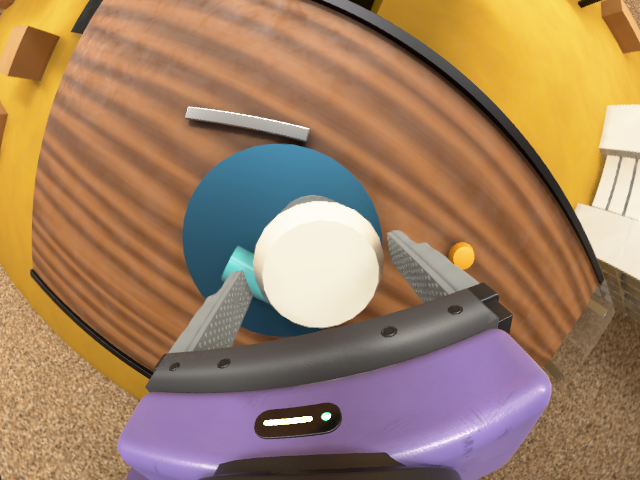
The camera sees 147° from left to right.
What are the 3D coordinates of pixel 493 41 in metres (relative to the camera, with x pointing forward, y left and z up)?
(0.891, -1.032, 1.180)

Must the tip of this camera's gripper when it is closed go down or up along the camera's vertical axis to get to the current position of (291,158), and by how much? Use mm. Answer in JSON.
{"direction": "up", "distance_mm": 111}

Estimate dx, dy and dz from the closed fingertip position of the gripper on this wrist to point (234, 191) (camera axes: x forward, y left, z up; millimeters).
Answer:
(93, 98, 76)

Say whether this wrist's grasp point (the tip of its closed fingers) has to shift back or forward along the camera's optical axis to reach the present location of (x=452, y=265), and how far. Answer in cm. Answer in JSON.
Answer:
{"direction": "back", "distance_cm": 7.8}

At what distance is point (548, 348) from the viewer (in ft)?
1.45

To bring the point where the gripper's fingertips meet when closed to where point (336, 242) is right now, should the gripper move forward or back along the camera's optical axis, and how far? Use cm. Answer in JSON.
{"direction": "back", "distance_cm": 2.4}

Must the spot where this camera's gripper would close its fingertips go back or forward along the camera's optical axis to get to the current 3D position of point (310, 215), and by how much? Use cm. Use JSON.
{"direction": "back", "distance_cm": 2.4}

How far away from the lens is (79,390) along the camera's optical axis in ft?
4.08

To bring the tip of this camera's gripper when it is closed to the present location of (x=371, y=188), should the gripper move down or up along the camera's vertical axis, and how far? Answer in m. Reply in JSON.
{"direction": "up", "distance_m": 0.087}

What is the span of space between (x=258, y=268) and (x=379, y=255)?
86mm

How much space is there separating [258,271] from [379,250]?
0.286 ft

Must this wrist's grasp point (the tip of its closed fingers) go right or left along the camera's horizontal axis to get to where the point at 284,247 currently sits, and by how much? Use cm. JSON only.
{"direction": "left", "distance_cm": 2.0}

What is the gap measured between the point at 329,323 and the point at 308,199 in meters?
0.12

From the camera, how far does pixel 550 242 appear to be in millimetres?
347

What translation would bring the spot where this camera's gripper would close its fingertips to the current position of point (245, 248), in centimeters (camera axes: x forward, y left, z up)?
(11.0, 8.8, 0.9)

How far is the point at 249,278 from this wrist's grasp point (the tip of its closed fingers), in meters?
0.10

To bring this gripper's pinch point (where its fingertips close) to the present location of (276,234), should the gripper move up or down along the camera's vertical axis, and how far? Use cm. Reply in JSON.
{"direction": "up", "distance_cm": 2.3}

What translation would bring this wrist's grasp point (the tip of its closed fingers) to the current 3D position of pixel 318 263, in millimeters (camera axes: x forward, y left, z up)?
(-21, -1, 4)

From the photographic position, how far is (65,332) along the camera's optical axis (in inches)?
56.88

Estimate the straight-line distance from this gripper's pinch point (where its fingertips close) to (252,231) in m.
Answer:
0.13
